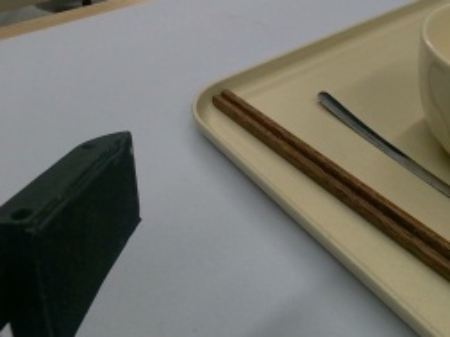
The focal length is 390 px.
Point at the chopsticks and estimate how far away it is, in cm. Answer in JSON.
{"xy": [352, 198], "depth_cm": 17.9}
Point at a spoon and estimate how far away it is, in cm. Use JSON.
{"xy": [395, 154], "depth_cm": 21.0}
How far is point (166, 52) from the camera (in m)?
0.32
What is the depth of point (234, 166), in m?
0.21
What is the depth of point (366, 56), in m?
0.30
